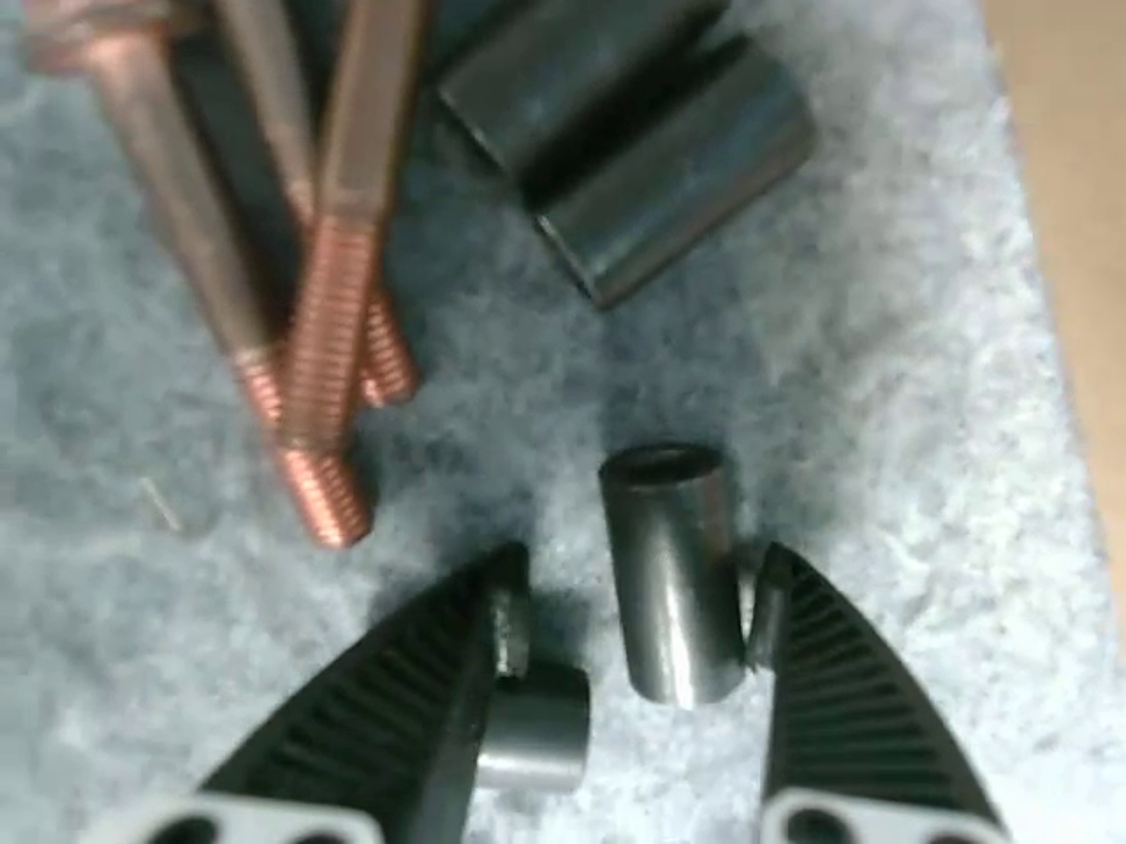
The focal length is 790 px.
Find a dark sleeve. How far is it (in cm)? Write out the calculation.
Position in the image: (674, 570)
Opposite edges: (659, 443), (692, 707)
Size in pixels = √((692 − 659)² + (707 − 443)²) = 266 px
Real size ≈ 3.8 cm
Depth = focal length × real size ÷ size in pixels = 790 × 3.8 ÷ 266 = 11.3 cm
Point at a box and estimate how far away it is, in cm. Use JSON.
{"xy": [1070, 196], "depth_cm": 10.6}
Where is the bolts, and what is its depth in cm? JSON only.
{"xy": [326, 338], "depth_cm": 9.3}
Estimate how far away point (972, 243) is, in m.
0.115
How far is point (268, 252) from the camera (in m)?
0.103
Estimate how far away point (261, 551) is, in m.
0.114
